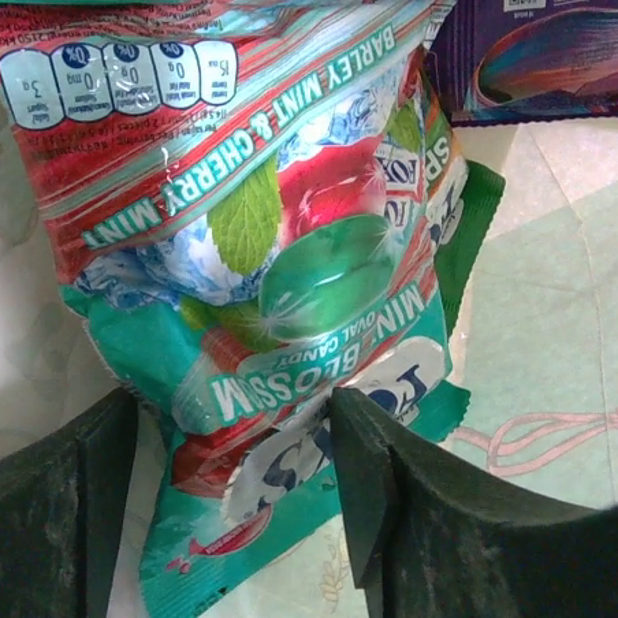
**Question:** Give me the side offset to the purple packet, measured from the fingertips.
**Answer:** Right by 0.09 m

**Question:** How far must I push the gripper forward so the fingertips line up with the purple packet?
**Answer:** 0.10 m

